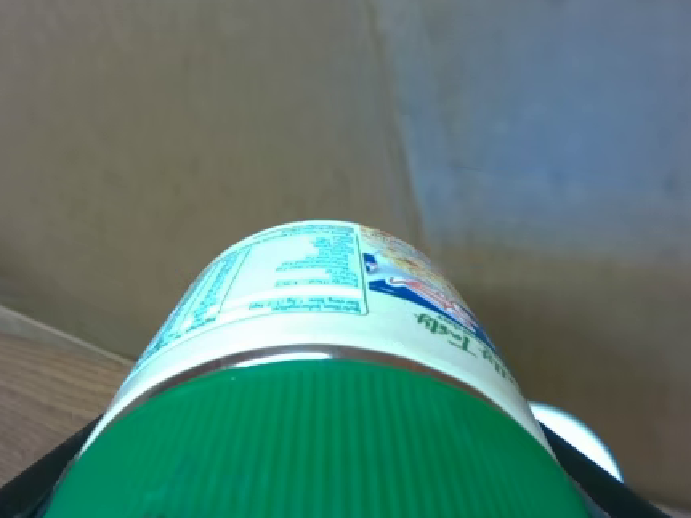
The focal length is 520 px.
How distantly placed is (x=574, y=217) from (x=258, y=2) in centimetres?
11.1

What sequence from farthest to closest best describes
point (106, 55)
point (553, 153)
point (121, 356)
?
point (121, 356) → point (106, 55) → point (553, 153)

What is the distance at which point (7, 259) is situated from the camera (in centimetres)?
37.4

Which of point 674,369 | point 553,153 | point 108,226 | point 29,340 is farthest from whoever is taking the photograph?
point 29,340

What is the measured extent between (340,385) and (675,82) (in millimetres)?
107

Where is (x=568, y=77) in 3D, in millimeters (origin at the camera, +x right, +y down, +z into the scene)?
(54, -44, 126)

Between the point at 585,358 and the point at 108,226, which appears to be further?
the point at 108,226

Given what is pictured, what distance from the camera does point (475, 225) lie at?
164mm

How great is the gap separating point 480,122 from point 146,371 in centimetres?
10.8

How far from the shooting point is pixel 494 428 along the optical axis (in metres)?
0.065

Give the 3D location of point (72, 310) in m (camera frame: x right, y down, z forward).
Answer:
(-0.196, 0.037, 0.364)

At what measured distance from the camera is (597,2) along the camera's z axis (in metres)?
0.114

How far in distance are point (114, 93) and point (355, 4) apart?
11.7 centimetres

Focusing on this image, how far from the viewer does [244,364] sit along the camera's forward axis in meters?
0.067

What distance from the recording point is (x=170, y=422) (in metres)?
0.060

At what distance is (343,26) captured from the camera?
0.144 metres

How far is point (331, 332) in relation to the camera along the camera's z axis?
0.239 feet

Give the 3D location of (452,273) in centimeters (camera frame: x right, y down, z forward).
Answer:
(3.7, 0.5, 18.0)

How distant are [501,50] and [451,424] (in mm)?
102

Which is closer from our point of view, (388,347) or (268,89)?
(388,347)

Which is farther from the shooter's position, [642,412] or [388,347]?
[642,412]

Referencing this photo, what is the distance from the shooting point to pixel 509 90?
13.5 cm

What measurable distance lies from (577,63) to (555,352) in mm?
99
